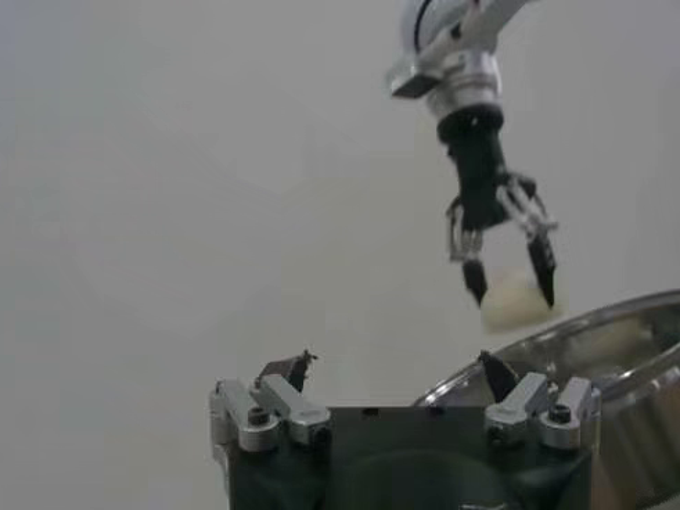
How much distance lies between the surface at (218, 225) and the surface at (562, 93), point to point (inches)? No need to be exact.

28

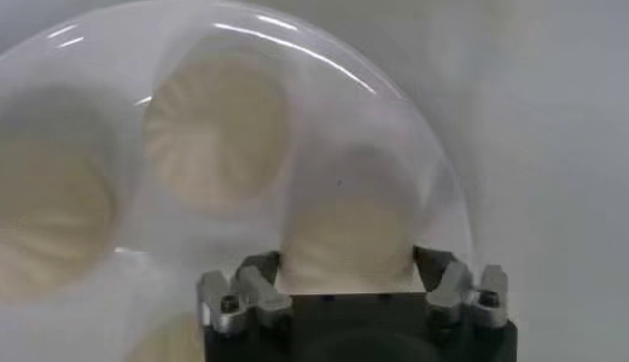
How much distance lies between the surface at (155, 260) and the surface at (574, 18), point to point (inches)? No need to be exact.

13

